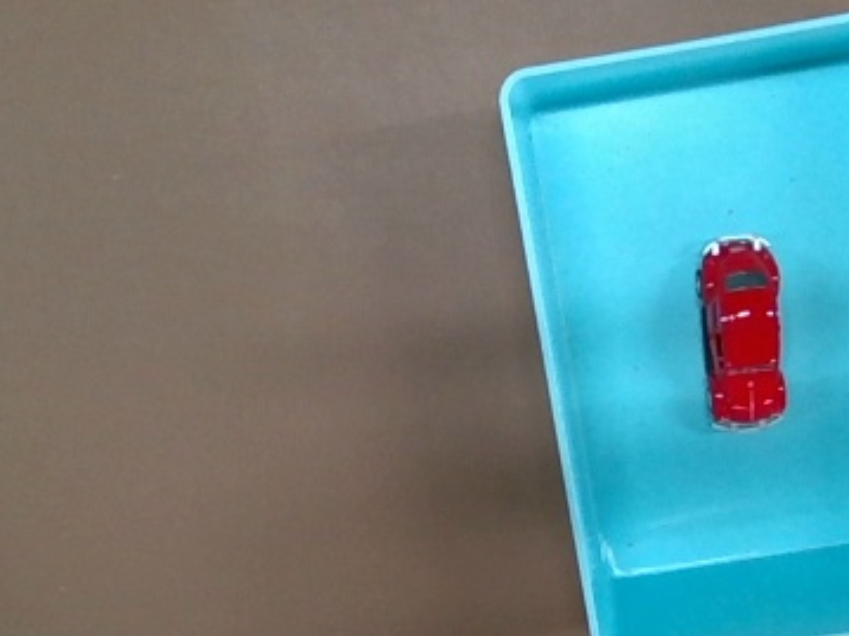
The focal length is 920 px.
How much length does the toy seen at (x=741, y=336) have? A rough figure will do. Answer in a sentence.
My estimate is 11 centimeters.
width of the toy seen at (x=741, y=336)? A rough figure will do. Answer in a sentence.
I'd say 4 centimeters.
distance camera the toy seen at (x=741, y=336)
A rough figure will do. Tell me briefly.
Roughly 52 centimeters from the viewpoint.
What's the distance to the box seen at (x=814, y=599) from the camera position? A rough figure will do. Tell me briefly.
Estimated at 53 centimeters.
